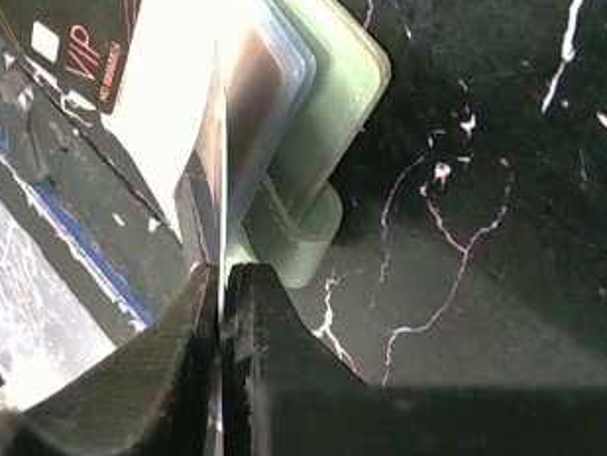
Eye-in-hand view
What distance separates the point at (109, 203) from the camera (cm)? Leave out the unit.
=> 28.6
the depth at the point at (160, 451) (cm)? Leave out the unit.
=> 6.9
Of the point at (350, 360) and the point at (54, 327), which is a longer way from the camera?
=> point at (54, 327)
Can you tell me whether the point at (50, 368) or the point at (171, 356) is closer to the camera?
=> point at (171, 356)
